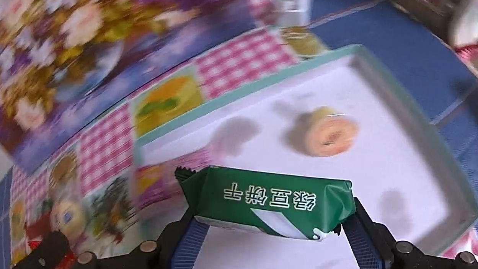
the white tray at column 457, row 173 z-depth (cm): 16.5
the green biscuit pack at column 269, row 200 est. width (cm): 2.5
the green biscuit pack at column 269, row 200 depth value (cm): 9.3
